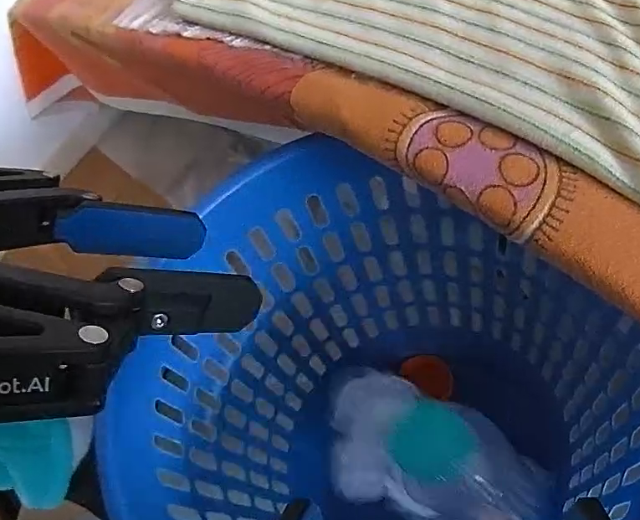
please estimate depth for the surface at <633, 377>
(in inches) About 7.4in from the camera.
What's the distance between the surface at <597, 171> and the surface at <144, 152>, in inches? They're about 28.6in apart.
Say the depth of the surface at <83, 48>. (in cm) The camera is 37.8cm from the surface at <83, 48>.
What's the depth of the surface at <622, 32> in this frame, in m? I'd say 0.151m.
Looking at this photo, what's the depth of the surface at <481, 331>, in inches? 14.1in from the camera.
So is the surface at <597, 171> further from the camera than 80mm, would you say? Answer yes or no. yes
